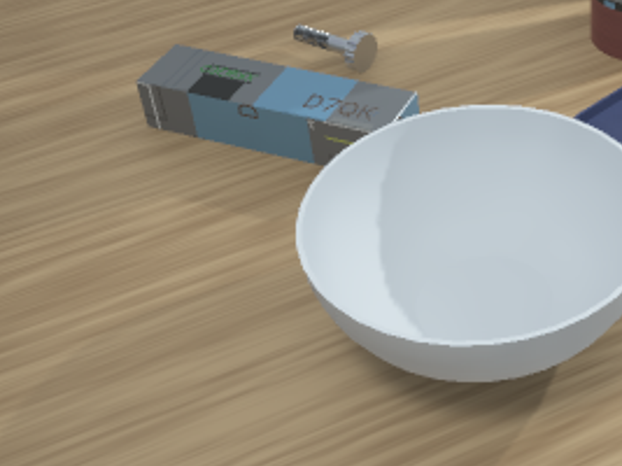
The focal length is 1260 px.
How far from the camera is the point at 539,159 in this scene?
72.2 centimetres

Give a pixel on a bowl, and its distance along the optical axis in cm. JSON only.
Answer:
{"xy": [478, 241], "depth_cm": 73.1}

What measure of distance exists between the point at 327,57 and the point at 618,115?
0.221 meters

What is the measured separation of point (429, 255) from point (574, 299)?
0.298 feet

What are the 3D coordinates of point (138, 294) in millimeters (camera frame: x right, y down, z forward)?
(-96, 34, 749)

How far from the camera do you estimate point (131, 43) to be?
95.7 centimetres

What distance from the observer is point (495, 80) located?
861mm

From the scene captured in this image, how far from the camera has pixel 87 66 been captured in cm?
94.0

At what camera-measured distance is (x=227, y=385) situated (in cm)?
68.6

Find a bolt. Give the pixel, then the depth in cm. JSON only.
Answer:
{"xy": [352, 50], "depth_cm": 87.0}

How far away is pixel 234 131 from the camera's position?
2.735 ft

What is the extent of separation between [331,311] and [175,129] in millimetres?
276

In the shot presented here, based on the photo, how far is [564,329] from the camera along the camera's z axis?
58.4 cm

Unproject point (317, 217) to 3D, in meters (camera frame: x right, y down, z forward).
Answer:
(0.004, -0.008, 0.691)

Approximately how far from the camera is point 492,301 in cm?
69.6
